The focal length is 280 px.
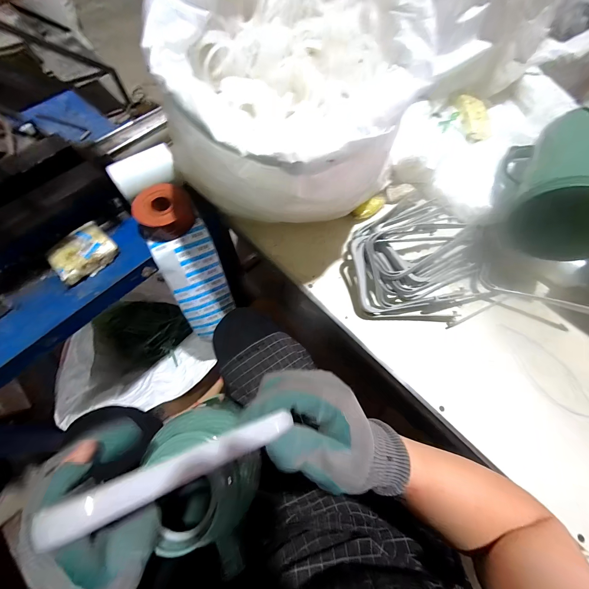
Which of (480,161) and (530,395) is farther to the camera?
(480,161)

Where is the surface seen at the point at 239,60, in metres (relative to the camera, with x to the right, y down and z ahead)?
(-0.082, -0.350, 0.416)

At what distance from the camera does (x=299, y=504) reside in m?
0.390

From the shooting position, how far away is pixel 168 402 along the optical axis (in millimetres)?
716

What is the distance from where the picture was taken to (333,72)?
1.247 feet

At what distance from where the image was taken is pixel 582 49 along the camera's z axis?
945mm

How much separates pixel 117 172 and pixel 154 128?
0.453 feet

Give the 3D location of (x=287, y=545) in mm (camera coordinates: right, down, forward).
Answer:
(-9, 303, 335)

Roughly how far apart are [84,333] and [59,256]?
327 millimetres

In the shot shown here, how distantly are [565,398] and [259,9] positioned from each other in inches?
31.38

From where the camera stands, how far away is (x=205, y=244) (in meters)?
0.553

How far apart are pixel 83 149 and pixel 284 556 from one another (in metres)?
0.713

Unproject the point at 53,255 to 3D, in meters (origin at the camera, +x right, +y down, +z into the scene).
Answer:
(-0.424, -0.069, 0.488)

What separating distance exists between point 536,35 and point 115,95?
2.200 meters

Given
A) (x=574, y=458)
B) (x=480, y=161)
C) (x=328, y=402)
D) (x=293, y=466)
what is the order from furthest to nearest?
1. (x=480, y=161)
2. (x=574, y=458)
3. (x=328, y=402)
4. (x=293, y=466)

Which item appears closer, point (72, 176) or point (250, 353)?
point (250, 353)

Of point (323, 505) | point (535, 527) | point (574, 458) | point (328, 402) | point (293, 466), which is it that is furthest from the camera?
point (574, 458)

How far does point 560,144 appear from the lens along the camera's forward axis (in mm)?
512

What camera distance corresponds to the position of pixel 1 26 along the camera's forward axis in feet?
3.938

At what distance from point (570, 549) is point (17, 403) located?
1.436 meters

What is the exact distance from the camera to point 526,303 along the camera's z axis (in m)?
0.554

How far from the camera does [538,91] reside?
765mm

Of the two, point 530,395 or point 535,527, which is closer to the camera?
point 535,527
